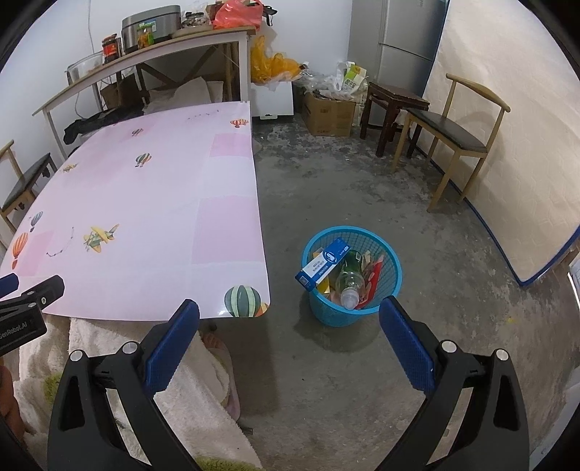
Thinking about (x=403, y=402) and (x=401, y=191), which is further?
(x=401, y=191)

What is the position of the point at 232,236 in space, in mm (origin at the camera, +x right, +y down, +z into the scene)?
(-57, -3, 226)

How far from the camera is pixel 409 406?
453 mm

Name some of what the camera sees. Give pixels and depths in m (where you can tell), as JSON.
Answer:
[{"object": "floor", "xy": [363, 380], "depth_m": 0.523}, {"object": "cardboard box", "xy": [330, 112], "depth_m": 1.303}, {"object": "clear bottle", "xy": [351, 281]}, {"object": "blue basket", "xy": [393, 279], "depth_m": 0.516}, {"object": "tabletop", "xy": [144, 203], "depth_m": 0.257}]

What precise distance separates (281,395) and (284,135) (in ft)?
4.809

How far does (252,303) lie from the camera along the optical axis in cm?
18.2

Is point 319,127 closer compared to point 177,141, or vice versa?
point 177,141

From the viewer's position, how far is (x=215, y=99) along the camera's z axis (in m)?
1.195

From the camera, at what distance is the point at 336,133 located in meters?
1.434

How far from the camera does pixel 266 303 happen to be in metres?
0.187

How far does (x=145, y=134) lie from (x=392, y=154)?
1.451 metres

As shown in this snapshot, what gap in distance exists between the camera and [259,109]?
4.782ft

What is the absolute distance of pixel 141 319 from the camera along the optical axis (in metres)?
0.161

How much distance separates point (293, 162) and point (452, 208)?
96.4 centimetres

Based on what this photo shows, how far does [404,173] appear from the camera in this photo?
120.1 centimetres

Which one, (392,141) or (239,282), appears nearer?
(239,282)

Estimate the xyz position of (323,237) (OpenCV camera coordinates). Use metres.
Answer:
(0.097, -0.005, 0.592)

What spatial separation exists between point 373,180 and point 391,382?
977mm
